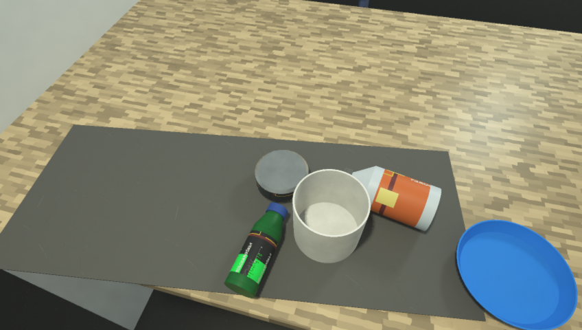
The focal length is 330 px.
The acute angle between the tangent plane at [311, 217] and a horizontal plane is 0°.
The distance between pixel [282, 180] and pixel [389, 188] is 0.157 m.
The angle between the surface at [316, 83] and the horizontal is 0°.
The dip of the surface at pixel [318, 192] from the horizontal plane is 89°.
